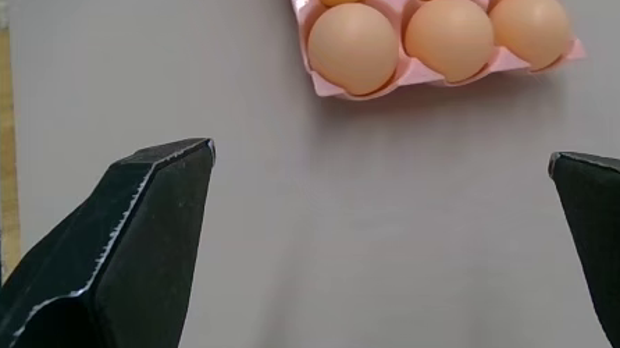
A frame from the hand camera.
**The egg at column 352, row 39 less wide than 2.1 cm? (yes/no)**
no

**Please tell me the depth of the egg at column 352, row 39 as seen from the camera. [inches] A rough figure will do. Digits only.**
9

